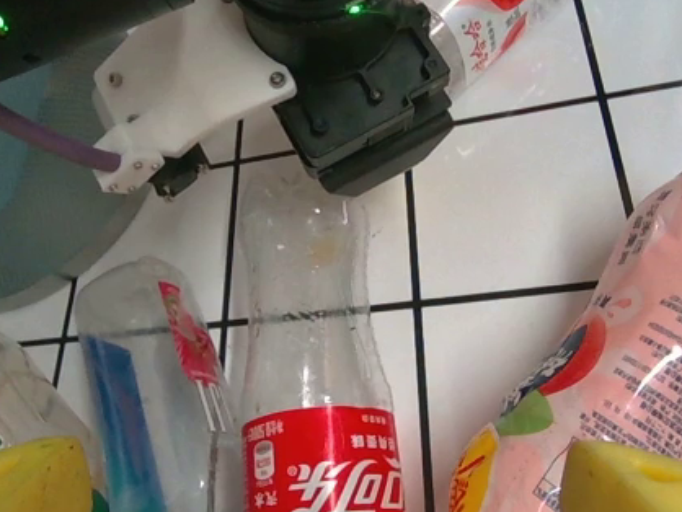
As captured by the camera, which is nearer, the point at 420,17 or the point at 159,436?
the point at 420,17

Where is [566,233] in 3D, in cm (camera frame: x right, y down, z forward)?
(10.4, -1.0, 30.2)

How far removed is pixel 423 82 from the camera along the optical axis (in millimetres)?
229

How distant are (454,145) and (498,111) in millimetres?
30

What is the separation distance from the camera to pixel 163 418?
299 mm

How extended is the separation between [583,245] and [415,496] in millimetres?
134

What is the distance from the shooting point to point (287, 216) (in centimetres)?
34.6

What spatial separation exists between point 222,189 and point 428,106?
157mm

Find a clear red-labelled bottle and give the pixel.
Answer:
(322, 478)

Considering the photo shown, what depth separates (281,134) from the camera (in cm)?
37.5

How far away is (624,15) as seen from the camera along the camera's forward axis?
1.125 ft

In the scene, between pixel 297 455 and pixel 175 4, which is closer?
pixel 175 4

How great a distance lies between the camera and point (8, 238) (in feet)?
1.062

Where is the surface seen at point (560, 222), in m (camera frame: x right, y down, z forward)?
(0.103, -0.016, 0.306)

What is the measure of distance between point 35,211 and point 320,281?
151mm

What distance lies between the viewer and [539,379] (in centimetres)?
22.9

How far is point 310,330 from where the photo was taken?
0.290m

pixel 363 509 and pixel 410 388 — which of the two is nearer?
pixel 363 509
